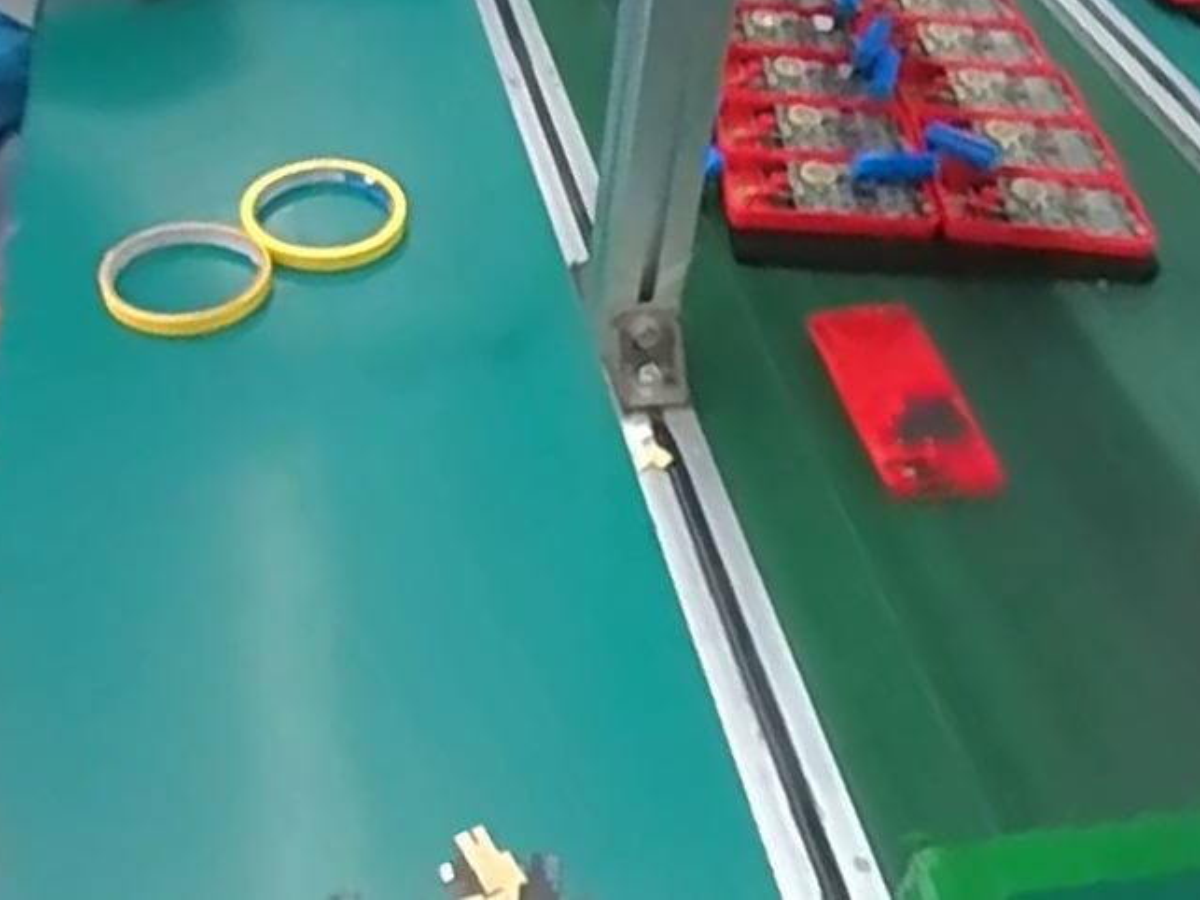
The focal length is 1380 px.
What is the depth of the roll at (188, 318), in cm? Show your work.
Edge pixels: (96, 279), (272, 279)
Actual size ≈ 9.5 cm
Size in pixels = 272 - 96 = 176 px
Distance = focal length × actual size / size in pixels = 1380 × 9.5 / 176 = 74.5 cm
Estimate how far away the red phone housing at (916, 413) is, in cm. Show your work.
Edge pixels: (849, 305), (954, 495)
Actual size ≈ 11.2 cm
Size in pixels = √((954 - 849)² + (495 - 305)²) = 217 px
Distance = focal length × actual size / size in pixels = 1380 × 11.2 / 217 = 71.2 cm
